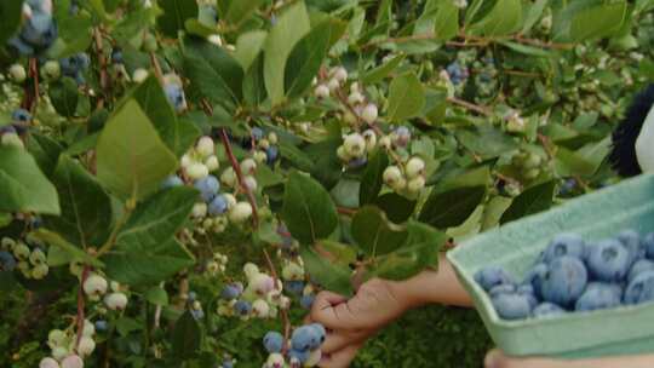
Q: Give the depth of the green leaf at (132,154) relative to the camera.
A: around 606 millimeters
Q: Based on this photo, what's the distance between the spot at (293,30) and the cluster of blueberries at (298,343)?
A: around 195 millimeters
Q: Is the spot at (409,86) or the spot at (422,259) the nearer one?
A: the spot at (422,259)
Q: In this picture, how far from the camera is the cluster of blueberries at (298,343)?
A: around 799 millimeters
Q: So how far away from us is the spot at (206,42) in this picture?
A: around 751 millimeters
